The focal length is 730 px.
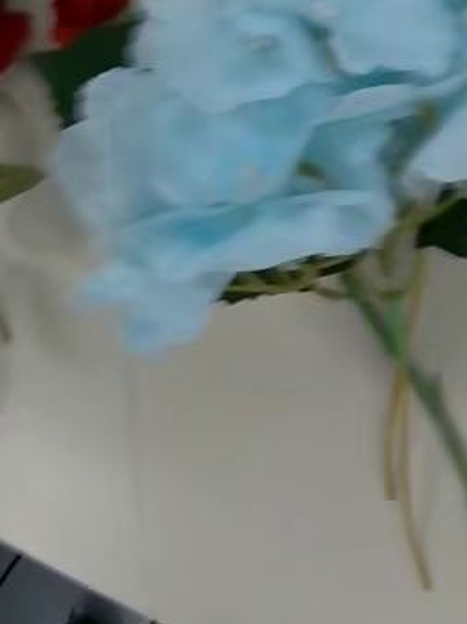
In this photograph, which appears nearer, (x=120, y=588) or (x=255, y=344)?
(x=255, y=344)

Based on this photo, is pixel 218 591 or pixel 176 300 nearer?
pixel 176 300

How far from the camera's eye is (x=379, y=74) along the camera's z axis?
0.17 m

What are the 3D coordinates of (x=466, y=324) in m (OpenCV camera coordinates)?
(0.089, 0.005, 0.275)

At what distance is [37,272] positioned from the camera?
0.40 m

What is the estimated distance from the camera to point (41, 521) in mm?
507

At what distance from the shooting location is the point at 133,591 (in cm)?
47.9

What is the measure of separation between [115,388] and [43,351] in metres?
0.05

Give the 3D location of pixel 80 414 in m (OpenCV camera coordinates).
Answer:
(-0.090, 0.061, 0.429)

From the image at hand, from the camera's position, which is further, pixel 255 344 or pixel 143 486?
pixel 143 486

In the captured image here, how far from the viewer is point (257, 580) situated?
0.40 m

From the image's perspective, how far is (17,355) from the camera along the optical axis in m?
0.44

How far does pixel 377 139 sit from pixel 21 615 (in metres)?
2.32

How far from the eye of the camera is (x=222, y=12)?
17.9 centimetres

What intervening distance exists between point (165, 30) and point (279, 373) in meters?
0.18

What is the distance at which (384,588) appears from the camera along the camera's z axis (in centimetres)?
35.1

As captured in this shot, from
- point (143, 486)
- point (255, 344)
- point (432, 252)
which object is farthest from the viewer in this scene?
point (143, 486)

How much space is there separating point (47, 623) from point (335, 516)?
2.02 metres

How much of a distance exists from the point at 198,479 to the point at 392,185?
0.26m

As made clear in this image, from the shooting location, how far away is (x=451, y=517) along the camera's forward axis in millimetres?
312

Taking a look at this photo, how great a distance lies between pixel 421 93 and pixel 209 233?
0.06 meters

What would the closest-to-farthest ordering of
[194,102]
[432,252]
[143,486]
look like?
[194,102]
[432,252]
[143,486]

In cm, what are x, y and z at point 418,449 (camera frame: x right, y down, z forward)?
(8.1, 6.0, 30.8)
